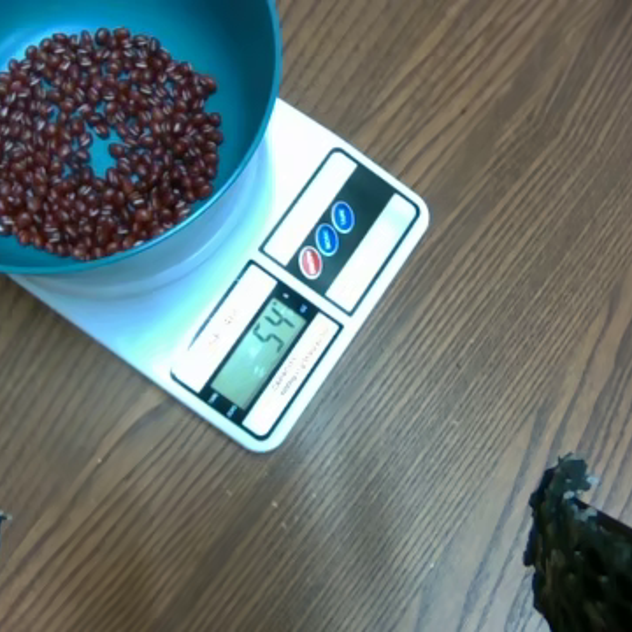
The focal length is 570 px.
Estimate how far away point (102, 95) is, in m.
0.267
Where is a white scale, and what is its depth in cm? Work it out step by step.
Position in the image: (232, 309)
Edge pixels: (140, 370), (318, 124)
Size in pixels = √((318 − 140)² + (370 − 124)²) = 304 px
Physical size ≈ 15.1 cm
Distance from the camera = focal length × physical size / size in pixels = 570 × 15.1 / 304 = 28.3 cm
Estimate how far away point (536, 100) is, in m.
0.319
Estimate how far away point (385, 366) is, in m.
0.289
